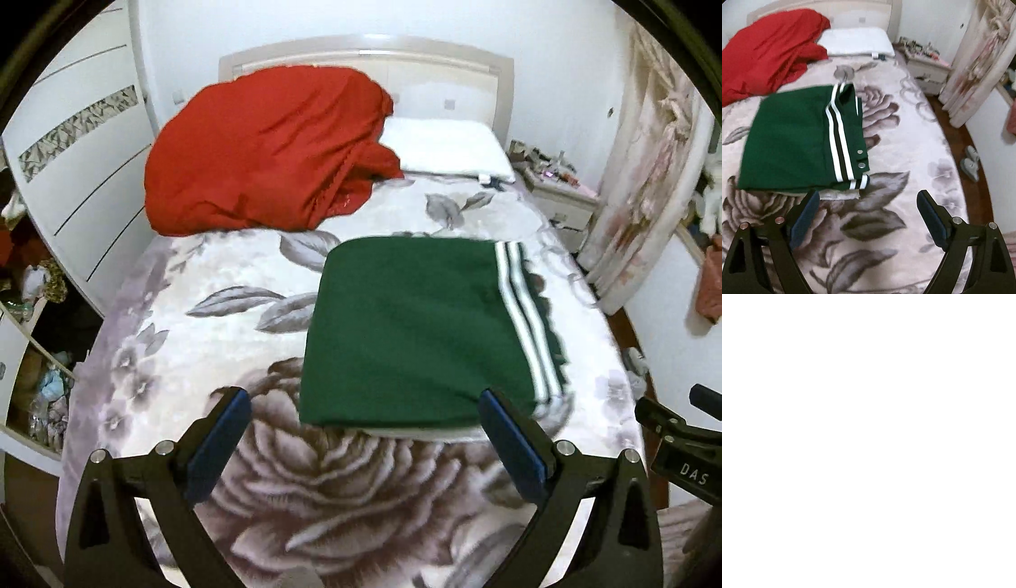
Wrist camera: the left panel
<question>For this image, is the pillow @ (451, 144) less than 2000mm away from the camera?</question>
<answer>yep</answer>
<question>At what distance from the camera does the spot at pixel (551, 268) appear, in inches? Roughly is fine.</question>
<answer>28in</answer>
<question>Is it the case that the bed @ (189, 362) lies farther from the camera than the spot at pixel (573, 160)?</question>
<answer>nope</answer>
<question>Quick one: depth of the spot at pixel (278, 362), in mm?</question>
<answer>507mm</answer>
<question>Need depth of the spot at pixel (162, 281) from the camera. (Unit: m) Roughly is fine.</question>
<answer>0.63m</answer>
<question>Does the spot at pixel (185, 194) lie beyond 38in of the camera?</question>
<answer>nope</answer>
